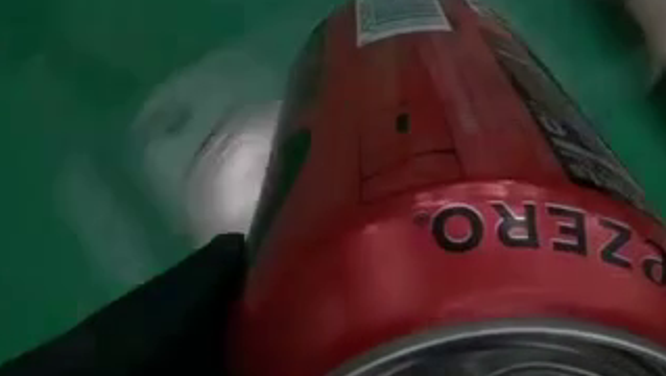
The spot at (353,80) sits 103 millimeters from the camera.
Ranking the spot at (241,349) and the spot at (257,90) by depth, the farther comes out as the spot at (257,90).
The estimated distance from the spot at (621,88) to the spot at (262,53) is 222 millimeters.
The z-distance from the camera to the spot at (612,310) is 66 millimeters.
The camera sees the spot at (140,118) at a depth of 406 millimeters.
